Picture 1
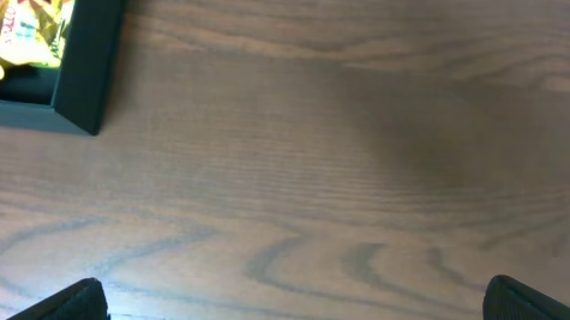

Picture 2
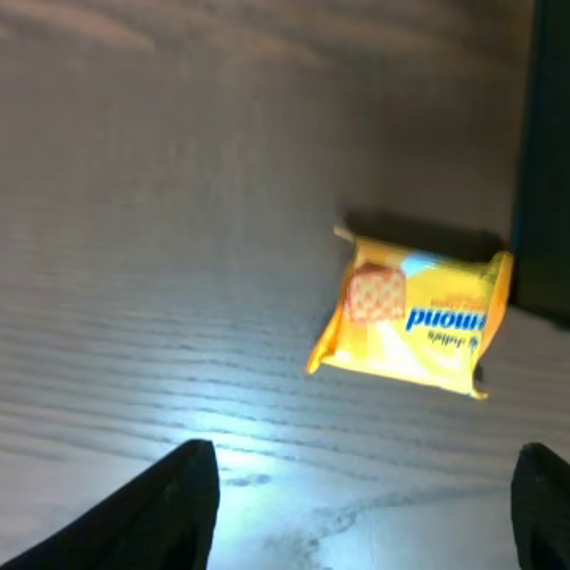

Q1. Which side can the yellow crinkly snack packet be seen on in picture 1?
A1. left

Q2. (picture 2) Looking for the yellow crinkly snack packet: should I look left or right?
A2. right

